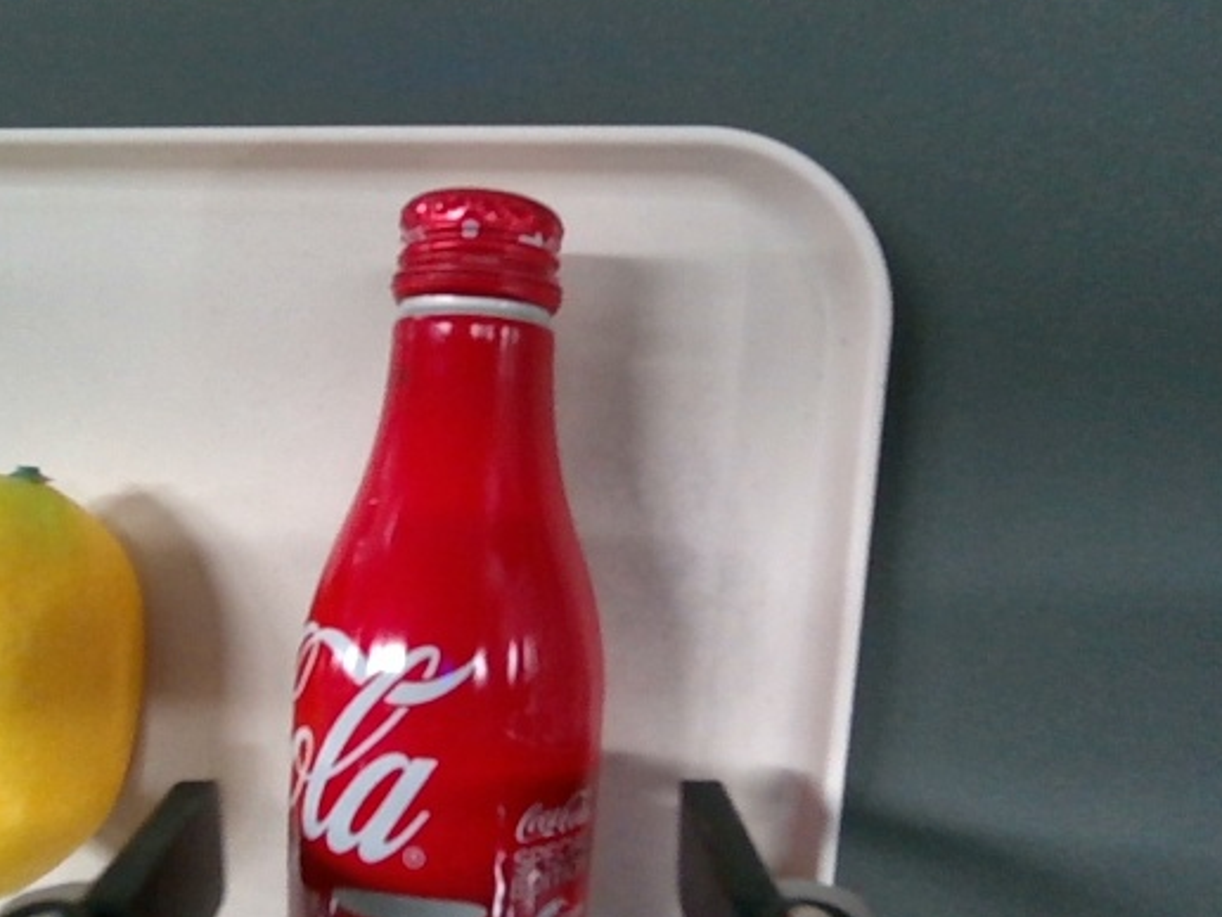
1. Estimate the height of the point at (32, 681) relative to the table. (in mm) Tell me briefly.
Relative to the table, the height of the point at (32, 681) is 46 mm.
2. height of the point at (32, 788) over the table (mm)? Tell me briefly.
Relative to the table, the height of the point at (32, 788) is 45 mm.
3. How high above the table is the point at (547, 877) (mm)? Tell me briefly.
Relative to the table, the height of the point at (547, 877) is 45 mm.
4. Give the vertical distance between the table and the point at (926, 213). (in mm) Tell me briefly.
Relative to the table, the height of the point at (926, 213) is 0 mm.
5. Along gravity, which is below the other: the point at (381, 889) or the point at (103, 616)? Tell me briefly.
The one that's lower is the point at (103, 616).
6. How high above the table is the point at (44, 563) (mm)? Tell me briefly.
Relative to the table, the height of the point at (44, 563) is 40 mm.
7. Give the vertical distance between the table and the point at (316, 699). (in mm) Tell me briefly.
Measured up from the table, the point at (316, 699) is at 51 mm.
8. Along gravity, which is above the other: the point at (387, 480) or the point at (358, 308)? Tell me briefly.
The one that's higher is the point at (387, 480).
